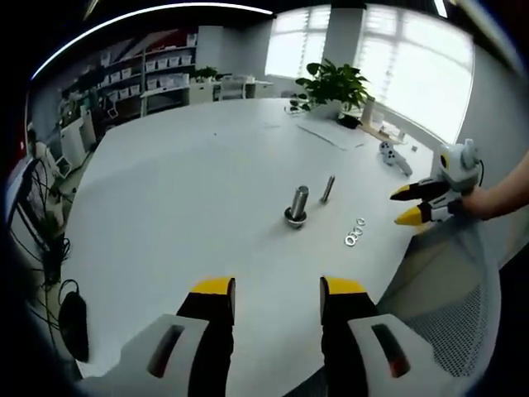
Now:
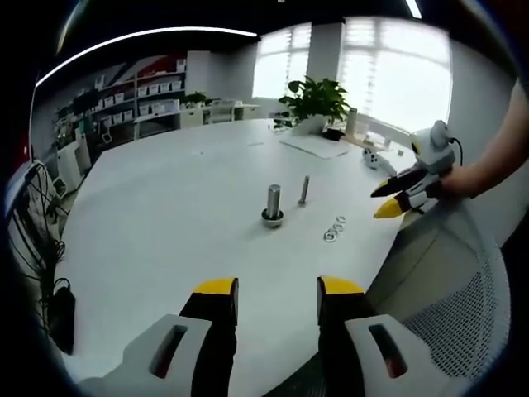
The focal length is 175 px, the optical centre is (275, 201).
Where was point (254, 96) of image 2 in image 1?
[266, 73]
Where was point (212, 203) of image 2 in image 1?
[229, 196]
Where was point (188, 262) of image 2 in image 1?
[207, 265]
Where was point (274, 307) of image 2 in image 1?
[297, 314]
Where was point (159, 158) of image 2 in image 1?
[168, 138]
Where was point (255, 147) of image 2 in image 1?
[272, 130]
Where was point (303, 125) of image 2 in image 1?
[320, 109]
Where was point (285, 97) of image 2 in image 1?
[302, 78]
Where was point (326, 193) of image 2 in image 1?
[346, 190]
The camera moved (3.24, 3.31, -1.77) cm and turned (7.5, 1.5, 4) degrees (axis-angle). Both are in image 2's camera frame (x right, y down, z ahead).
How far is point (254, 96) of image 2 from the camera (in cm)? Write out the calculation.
Match in image 1: (266, 73)
Lens distortion: too large to triangulate
Depth ≈ 357.0 cm
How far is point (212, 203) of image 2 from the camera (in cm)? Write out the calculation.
Match in image 1: (229, 196)
Lens distortion: small
Without the rotation = (229, 196) rotated by (-7.5, -1.5, -4) degrees = (224, 222)
Disparity in y = 222 − 203 = 19 px
Pixels from centre = 222 − 201 = 21 px
Depth = (focal length × move down − pixels from centre × move ahead) / disparity = (175 × 3.31 − 21 × (-1.77)) / 19 = (579.25 − (-37.17)) / 19 = 616.42 / 19 = 32.4 cm
